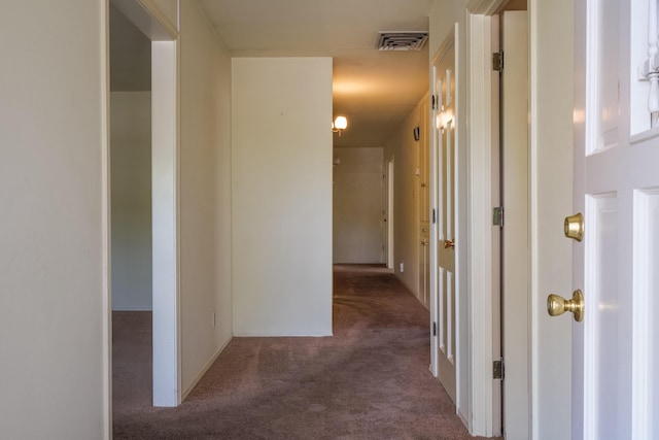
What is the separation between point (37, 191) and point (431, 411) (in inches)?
85.4

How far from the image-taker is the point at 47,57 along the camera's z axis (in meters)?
1.48

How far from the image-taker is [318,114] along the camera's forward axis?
4.35 m

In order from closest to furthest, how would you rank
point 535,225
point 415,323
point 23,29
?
point 23,29 → point 535,225 → point 415,323

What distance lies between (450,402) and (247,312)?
81.8 inches

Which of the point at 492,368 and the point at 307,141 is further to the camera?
the point at 307,141

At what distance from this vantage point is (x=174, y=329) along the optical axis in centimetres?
276

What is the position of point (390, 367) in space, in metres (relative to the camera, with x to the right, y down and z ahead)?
(0.42, 1.02, 3.51)

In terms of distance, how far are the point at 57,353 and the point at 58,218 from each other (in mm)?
404

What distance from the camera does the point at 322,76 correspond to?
4.34 m

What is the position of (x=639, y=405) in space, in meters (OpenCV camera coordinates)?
(0.45, 0.27, 0.74)

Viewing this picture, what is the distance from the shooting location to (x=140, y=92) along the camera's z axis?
560 centimetres

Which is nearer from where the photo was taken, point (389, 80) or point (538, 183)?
point (538, 183)

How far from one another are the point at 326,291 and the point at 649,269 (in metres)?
3.73

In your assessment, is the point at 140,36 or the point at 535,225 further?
the point at 140,36

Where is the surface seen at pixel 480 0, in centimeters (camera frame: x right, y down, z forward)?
(66, -96, 223)

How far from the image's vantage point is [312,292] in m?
4.38

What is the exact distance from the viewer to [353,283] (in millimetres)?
7695

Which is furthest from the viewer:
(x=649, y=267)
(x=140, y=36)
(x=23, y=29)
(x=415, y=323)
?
(x=415, y=323)

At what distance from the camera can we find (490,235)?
2.39 metres

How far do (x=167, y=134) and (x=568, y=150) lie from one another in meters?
2.05

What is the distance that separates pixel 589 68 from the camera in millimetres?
900

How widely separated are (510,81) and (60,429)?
88.6 inches
